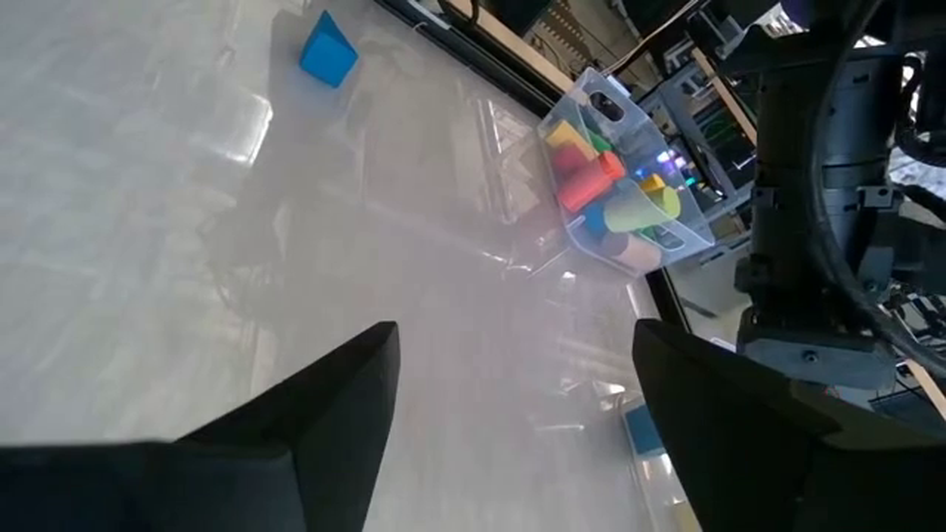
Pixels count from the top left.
1. If I put my fingers on the left side of the yellow block at 563,135, from the camera's view, are they between the yellow block at 563,135 and the blue block at 330,56?
yes
2. For a time-of-flight sensor at the lens, would the blue block at 330,56 or the yellow block at 563,135 return its echo later? Answer the yellow block at 563,135 or the blue block at 330,56.
the yellow block
3. Making a collage where they overlap and the real depth order is kept, which of the yellow block at 563,135 or the blue block at 330,56 goes in front?
the blue block
4. Which horizontal direction in the image must a gripper holding the blue block at 330,56 go to deliver it to the yellow block at 563,135, right or left?
right
